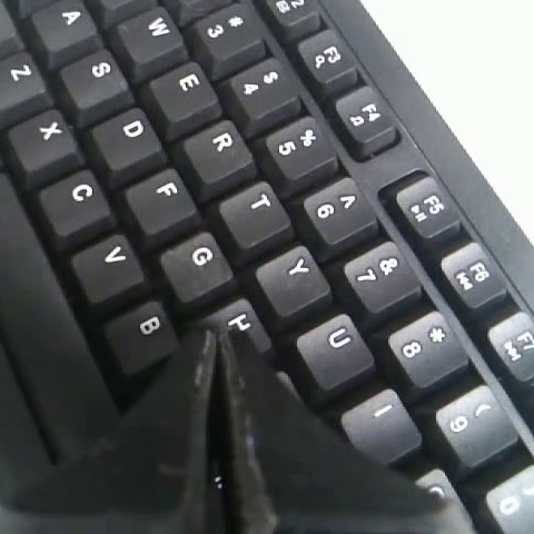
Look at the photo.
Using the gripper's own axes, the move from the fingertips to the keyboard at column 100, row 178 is 29 mm left, 40 mm up and 37 mm forward.
